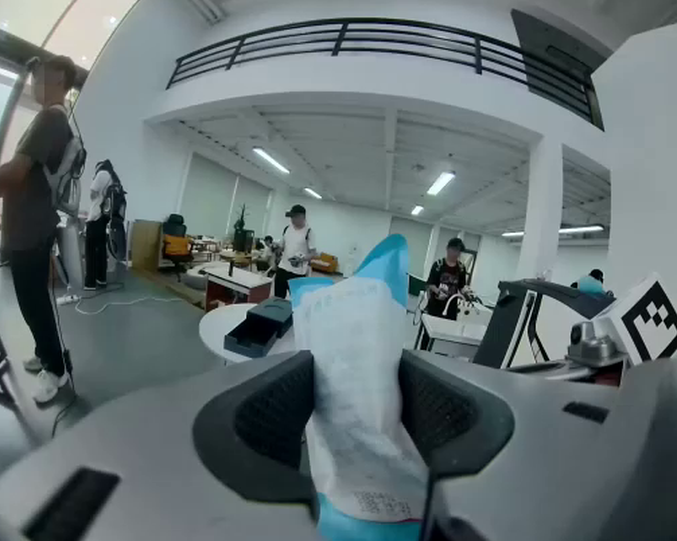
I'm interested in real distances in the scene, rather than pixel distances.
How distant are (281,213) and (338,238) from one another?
1958 millimetres

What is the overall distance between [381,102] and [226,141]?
13.329 feet

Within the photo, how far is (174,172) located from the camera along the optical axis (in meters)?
3.398

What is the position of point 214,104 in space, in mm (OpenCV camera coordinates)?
(-1662, -2111, 1950)

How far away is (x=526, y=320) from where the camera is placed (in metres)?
0.907

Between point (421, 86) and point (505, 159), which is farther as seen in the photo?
point (505, 159)

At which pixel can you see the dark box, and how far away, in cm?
(256, 327), 80.1 cm

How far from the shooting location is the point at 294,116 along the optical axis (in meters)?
2.578

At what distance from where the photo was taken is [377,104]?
5.335 ft

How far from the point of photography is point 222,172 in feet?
16.066

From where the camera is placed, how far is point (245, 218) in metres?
5.823

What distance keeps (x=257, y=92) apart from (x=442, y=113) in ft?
6.545

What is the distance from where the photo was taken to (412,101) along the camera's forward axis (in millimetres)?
1445

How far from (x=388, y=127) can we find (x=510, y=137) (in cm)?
160.4

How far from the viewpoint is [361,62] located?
1.422m

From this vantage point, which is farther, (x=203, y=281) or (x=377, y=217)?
(x=377, y=217)

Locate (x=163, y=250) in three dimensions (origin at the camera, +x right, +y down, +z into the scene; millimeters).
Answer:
(-3537, -322, 3452)

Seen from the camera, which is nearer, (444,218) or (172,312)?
(172,312)
